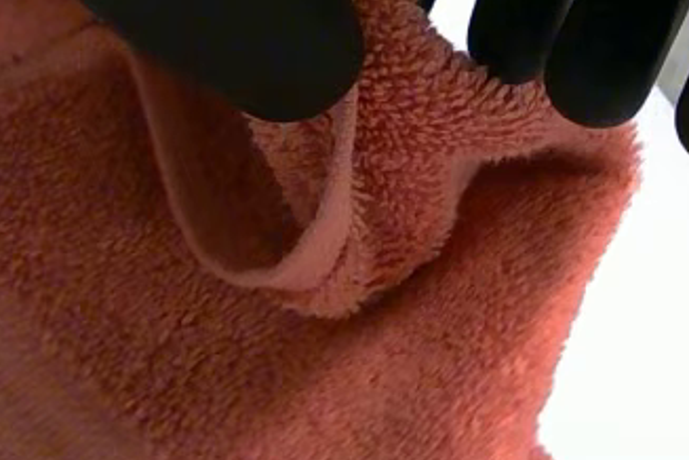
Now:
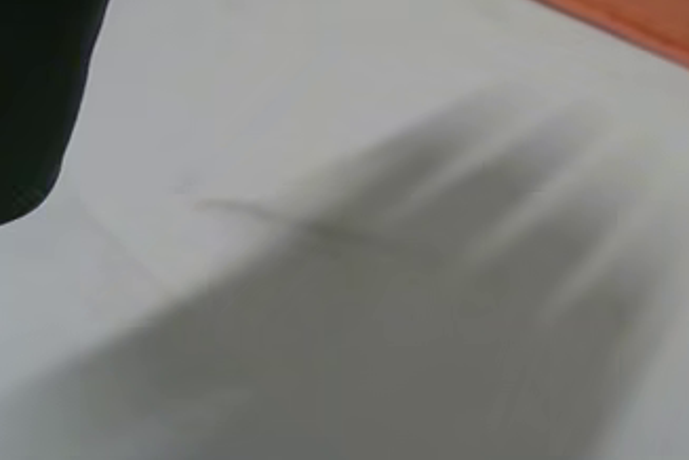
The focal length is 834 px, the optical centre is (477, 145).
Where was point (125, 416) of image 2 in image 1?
out of view
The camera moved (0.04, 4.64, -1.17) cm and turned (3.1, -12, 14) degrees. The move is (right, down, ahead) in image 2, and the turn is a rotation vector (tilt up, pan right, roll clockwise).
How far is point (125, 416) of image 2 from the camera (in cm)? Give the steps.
Same point in image 1: out of view, so can't triangulate
Depth ≈ 15.1 cm
